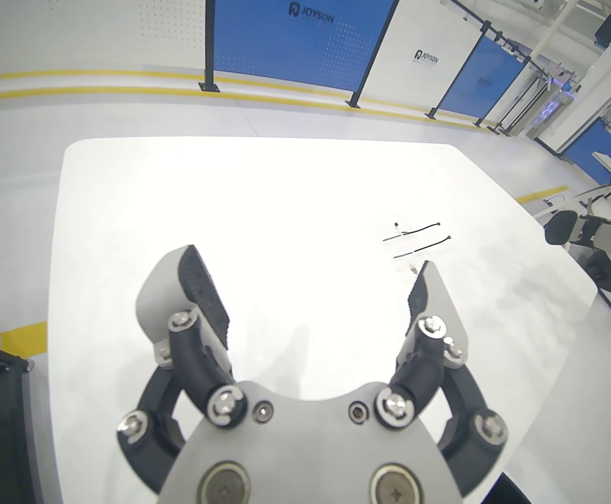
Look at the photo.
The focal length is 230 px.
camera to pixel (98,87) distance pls Around 52.2 in
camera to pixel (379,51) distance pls Around 80.4 in
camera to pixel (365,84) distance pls Around 89.4 in
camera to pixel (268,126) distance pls Around 64.4 in
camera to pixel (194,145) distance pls Around 14.2 in
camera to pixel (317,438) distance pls Around 2.1 in
